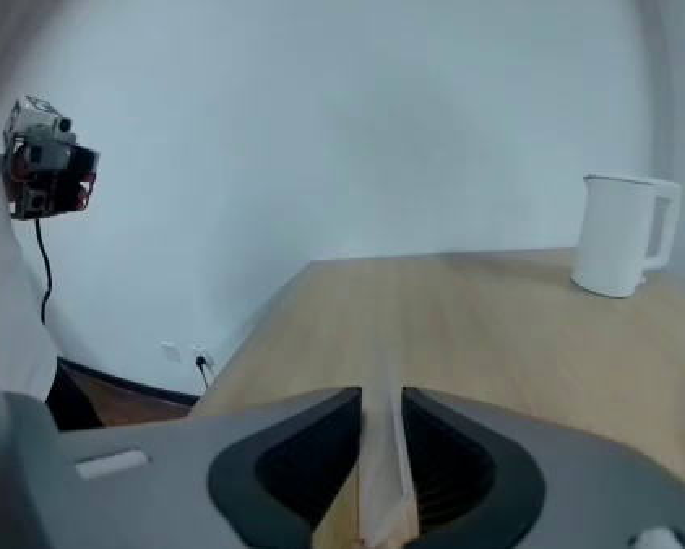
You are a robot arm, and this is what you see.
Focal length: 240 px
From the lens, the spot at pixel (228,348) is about 92 centimetres away.
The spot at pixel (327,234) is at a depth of 68 centimetres.
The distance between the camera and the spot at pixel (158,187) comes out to 72 centimetres.
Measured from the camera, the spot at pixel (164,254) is 81 centimetres away.
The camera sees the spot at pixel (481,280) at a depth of 46 centimetres.
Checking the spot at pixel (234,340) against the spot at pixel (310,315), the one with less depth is the spot at pixel (310,315).
